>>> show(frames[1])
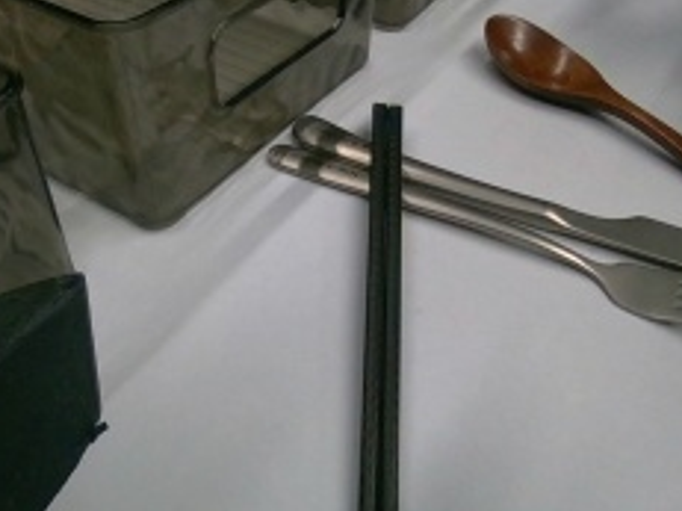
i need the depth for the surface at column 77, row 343 3.2 inches
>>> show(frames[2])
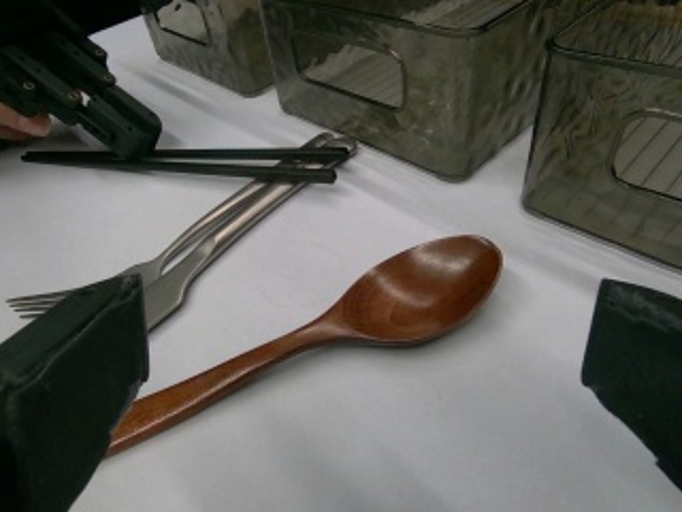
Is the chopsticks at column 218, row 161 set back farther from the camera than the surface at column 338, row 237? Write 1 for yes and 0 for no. 1
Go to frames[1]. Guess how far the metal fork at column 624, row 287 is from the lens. 8.5 inches
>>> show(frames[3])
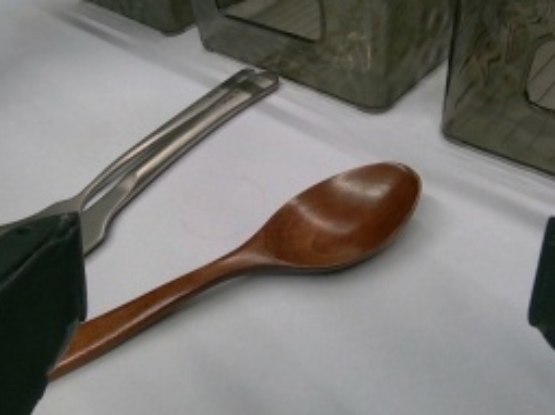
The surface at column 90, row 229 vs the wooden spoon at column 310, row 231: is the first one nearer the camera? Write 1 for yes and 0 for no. 0
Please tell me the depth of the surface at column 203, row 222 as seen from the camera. 8.1 inches
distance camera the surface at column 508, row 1 6.7 inches
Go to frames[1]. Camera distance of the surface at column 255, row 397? 7.2 inches
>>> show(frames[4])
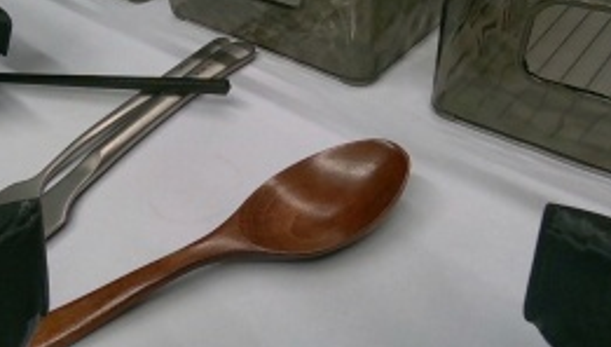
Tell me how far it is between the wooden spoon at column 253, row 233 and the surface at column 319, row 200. 1.0 inches
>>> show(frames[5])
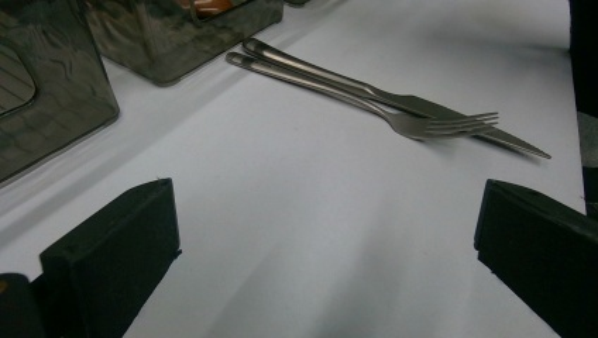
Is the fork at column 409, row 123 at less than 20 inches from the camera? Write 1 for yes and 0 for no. 1
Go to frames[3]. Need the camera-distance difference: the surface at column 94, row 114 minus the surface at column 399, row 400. 5.4 inches
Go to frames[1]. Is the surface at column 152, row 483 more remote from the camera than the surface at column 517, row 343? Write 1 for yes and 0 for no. 0
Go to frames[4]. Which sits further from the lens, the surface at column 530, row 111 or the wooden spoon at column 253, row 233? the surface at column 530, row 111
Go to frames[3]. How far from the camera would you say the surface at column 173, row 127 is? 10.1 inches
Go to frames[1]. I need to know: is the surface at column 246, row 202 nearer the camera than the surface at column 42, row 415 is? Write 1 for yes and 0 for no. 0
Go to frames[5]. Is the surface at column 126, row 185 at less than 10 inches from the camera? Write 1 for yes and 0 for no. 1
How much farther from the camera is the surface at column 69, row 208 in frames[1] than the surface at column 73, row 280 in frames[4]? 2.2 inches
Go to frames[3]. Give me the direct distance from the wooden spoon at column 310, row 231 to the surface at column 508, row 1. 4.3 inches
